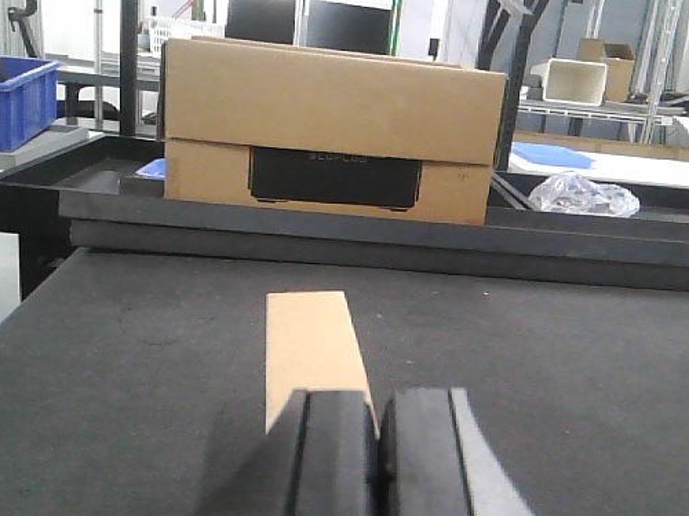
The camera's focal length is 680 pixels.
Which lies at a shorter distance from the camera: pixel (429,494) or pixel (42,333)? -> pixel (429,494)
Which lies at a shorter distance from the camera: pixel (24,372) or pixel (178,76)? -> pixel (24,372)
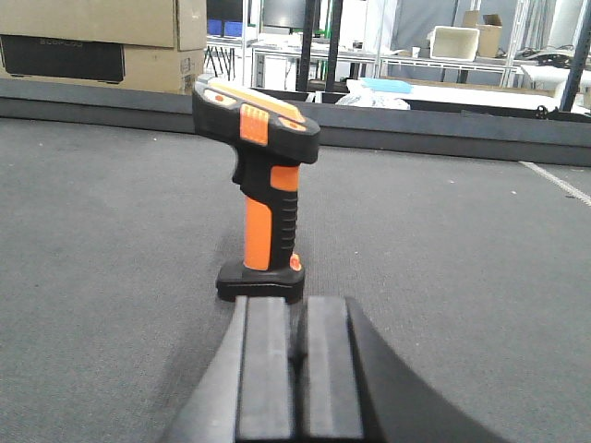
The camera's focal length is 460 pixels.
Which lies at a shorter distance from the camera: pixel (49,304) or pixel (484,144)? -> pixel (49,304)
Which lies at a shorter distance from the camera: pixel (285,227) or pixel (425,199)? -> pixel (285,227)
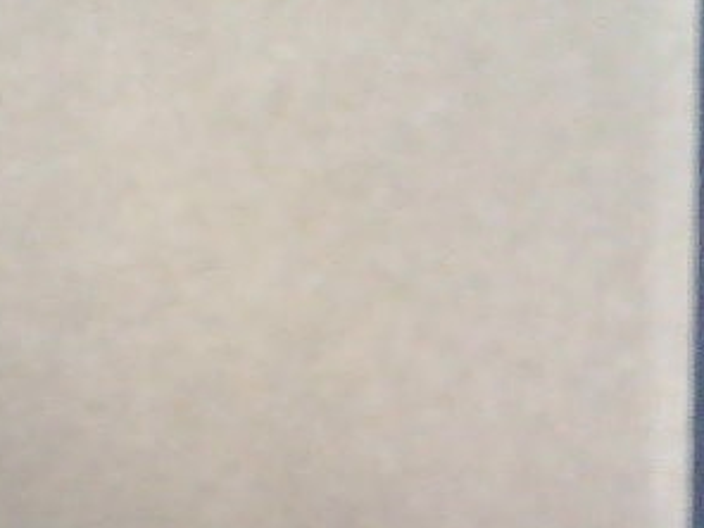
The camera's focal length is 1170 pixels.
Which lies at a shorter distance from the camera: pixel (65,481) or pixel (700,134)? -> pixel (65,481)
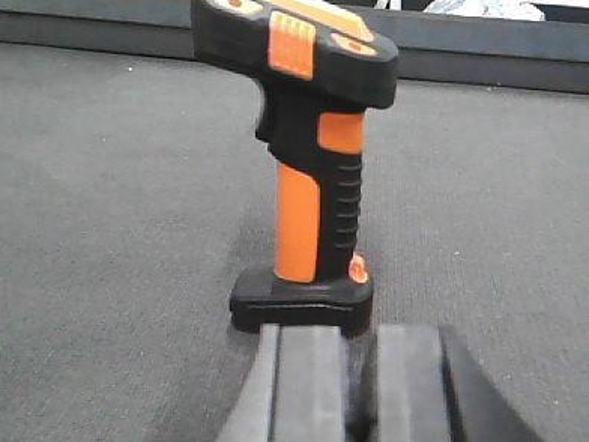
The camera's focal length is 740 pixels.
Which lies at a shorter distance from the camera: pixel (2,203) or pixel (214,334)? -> pixel (214,334)
